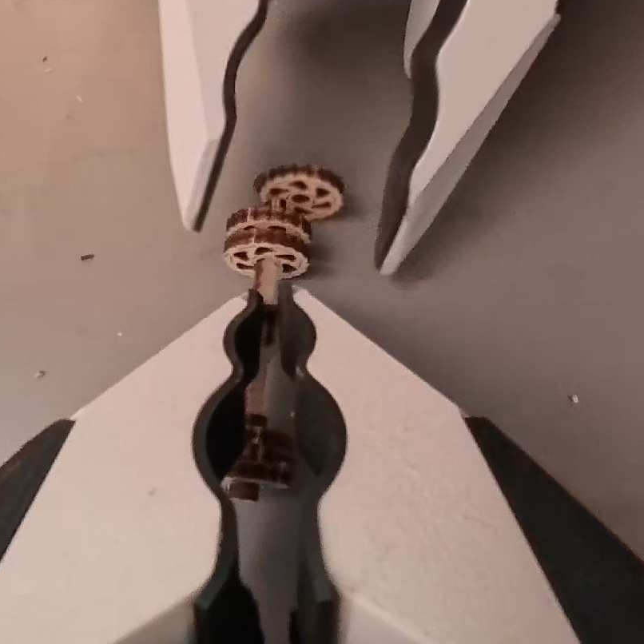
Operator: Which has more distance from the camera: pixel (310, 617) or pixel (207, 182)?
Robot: pixel (207, 182)
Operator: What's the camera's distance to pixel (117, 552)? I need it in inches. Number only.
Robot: 2.8
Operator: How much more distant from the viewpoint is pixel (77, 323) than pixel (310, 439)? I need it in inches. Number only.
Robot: 2.4
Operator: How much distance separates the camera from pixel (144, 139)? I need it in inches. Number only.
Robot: 7.3
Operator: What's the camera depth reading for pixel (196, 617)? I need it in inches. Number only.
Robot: 2.6
